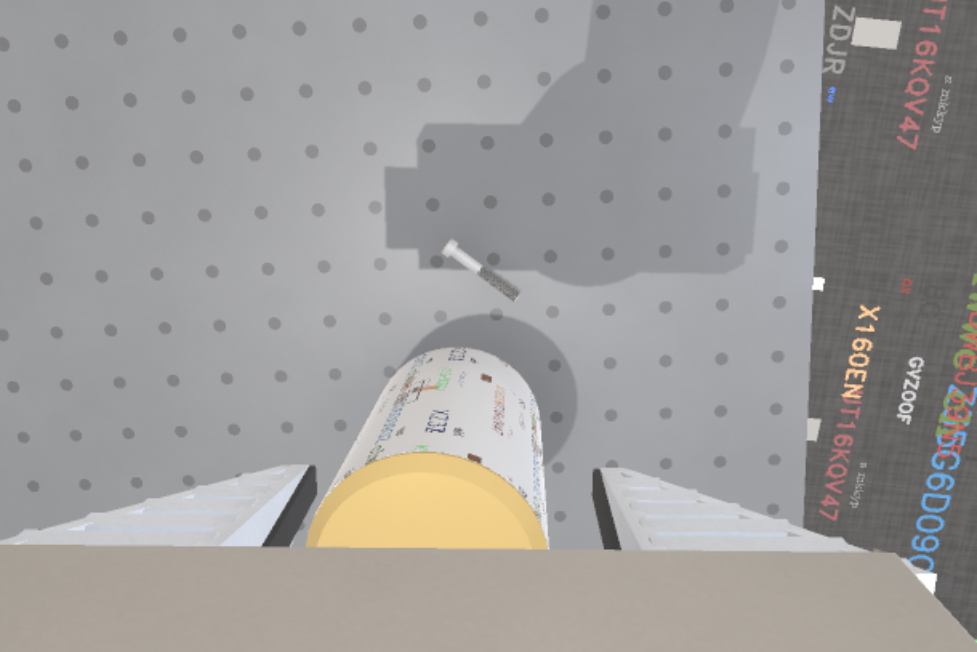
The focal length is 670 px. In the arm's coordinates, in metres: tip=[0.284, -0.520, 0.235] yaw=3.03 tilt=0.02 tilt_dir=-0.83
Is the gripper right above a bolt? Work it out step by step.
Bolt: at (478, 269)
Where the gripper would land: (491, 292)
Offset right in the image ≈ -0.006 m
Offset up in the image ≈ 0.011 m
Image right, in the arm's axes = (cos(yaw), sin(yaw)) = (cos(3.03), sin(3.03)) = (-0.994, 0.111)
Image up, in the arm's axes = (-sin(yaw), cos(yaw)) = (-0.111, -0.994)
Move = offset right × image right + offset up × image up = -0.006 × (-0.994, 0.111) + 0.011 × (-0.111, -0.994) = (0.005, -0.012) m
Goal = tip + move = (0.284, -0.520) + (0.005, -0.012) = (0.289, -0.532) m
Distance to move = √(0.005² + (-0.012)²) = 0.013 m
Lined up (within 0.02 m)? 0.013 < 0.02, so yes
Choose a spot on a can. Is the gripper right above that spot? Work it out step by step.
Can: at (442, 462)
Where the gripper would land: (491, 292)
Offset right in the image ≈ -0.009 m
Offset up in the image ≈ -0.025 m
Image right, in the arm's axes = (cos(yaw), sin(yaw)) = (cos(3.03), sin(3.03)) = (-0.994, 0.111)
Image up, in the arm's axes = (-sin(yaw), cos(yaw)) = (-0.111, -0.994)
Move = offset right × image right + offset up × image up = -0.009 × (-0.994, 0.111) + (-0.025) × (-0.111, -0.994) = (0.012, 0.024) m
Goal = tip + move = (0.284, -0.520) + (0.012, 0.024) = (0.296, -0.496) m
Distance to move = √(0.012² + 0.024²) = 0.027 m
Lined up (within 0.02 m)? 0.027 ≥ 0.02, so no
